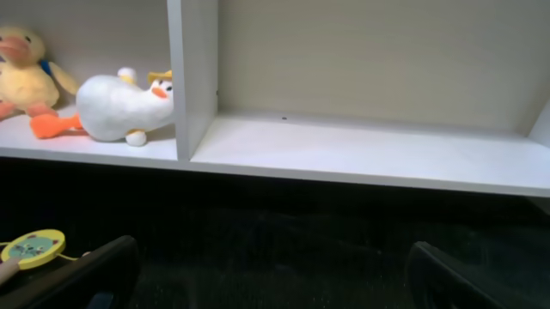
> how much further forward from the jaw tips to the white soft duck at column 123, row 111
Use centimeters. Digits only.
24.3
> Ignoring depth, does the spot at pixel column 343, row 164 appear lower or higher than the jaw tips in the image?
higher
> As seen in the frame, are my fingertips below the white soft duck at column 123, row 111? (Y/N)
Y
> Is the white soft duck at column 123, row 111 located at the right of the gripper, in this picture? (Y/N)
N
